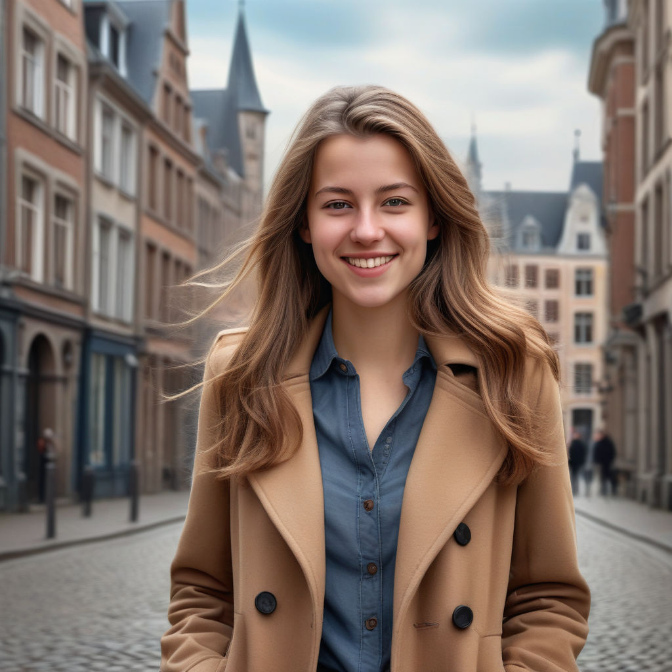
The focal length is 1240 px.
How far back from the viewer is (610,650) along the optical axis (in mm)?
7676

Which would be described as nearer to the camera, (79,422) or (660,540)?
(660,540)

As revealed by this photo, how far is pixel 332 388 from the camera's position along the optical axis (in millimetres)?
2434

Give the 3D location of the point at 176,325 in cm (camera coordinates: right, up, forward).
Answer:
(-37, 2, 284)

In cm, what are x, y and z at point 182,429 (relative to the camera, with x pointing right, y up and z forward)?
(-41, -25, 333)

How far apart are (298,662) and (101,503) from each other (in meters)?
26.0

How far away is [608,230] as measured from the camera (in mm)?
42125

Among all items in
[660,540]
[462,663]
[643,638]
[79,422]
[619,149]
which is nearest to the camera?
[462,663]

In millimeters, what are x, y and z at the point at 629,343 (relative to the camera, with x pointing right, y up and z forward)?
(8113, -208, 34281)

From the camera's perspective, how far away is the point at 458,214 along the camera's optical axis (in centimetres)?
245

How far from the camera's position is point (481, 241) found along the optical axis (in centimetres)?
252

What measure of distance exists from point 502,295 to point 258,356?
1.78ft

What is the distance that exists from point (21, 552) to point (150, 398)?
76.7 ft

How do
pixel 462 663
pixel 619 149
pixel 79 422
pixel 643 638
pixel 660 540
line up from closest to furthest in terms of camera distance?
pixel 462 663 < pixel 643 638 < pixel 660 540 < pixel 79 422 < pixel 619 149

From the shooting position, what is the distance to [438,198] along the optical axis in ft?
7.85

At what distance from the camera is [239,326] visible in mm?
2738

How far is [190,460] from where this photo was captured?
9.80 ft

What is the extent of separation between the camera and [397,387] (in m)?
2.42

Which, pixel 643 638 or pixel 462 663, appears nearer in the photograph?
pixel 462 663

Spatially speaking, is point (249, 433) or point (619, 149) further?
point (619, 149)

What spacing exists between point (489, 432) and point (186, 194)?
4097 centimetres

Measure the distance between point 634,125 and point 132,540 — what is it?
25276 mm

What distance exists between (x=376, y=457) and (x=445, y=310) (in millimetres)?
361
